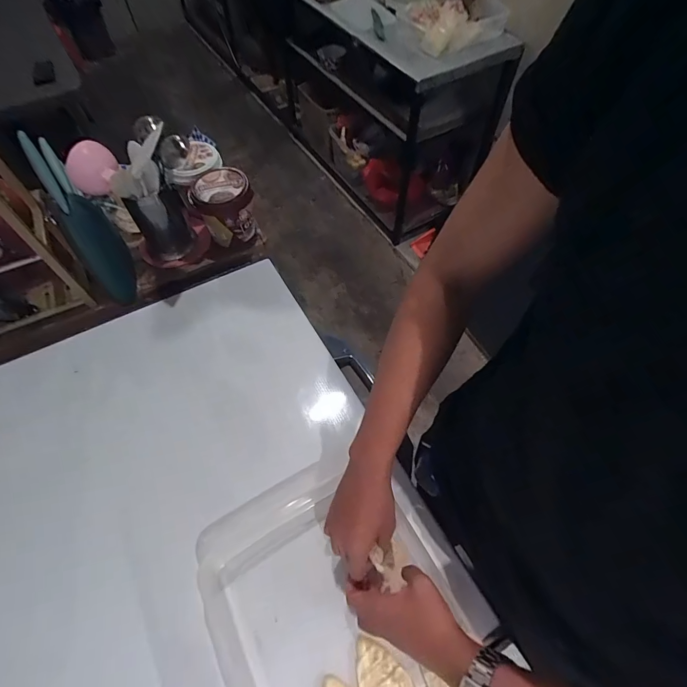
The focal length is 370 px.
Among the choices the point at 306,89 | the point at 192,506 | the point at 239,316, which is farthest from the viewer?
the point at 306,89

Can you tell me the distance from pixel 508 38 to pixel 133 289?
1622 millimetres

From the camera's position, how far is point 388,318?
182.8 centimetres

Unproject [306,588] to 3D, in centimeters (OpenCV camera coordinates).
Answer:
(-5.5, 36.0, 54.9)

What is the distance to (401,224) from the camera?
2.011 m

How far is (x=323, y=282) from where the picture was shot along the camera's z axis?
1924 millimetres

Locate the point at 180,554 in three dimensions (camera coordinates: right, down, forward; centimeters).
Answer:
(-26.5, 34.1, 60.5)

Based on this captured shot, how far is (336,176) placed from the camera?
212.1cm

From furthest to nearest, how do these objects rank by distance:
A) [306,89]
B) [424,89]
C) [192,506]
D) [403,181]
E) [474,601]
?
[306,89], [403,181], [424,89], [192,506], [474,601]

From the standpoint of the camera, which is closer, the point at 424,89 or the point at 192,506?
the point at 192,506

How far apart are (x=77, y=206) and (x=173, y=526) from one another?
0.642 metres

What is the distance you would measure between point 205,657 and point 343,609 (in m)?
0.213

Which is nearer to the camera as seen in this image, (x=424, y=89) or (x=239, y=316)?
(x=239, y=316)

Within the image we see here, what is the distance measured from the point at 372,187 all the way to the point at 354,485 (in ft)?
5.406

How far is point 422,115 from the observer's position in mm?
1448

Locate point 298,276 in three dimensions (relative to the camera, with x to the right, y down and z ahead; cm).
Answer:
(-23.4, -34.6, 194.5)

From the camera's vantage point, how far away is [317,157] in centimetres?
212.3

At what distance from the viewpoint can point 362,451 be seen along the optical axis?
0.506 meters

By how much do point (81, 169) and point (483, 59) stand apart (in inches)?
56.06

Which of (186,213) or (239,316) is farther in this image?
(186,213)

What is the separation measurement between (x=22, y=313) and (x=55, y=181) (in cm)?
28.8

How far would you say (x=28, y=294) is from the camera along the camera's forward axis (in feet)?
2.611

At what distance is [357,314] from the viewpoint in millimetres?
1822
